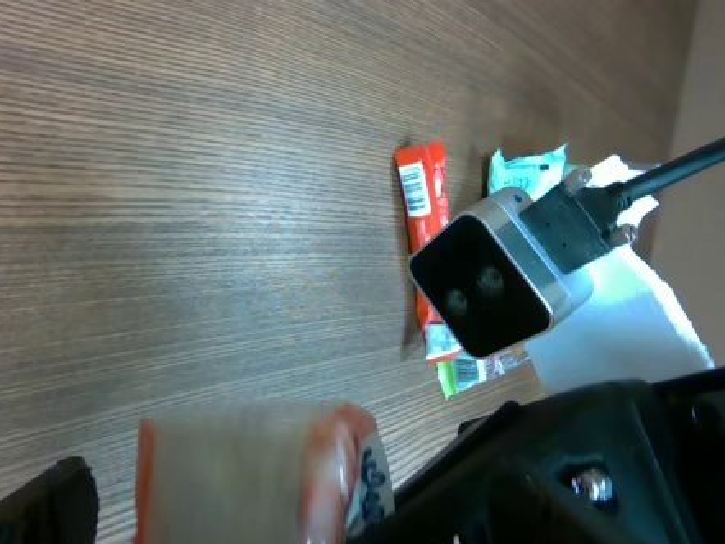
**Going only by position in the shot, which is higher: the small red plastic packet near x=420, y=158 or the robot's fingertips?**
the small red plastic packet near x=420, y=158

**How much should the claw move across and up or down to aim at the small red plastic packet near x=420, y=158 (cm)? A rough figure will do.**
8 right, 0 up

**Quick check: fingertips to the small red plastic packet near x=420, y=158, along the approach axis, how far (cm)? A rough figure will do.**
26

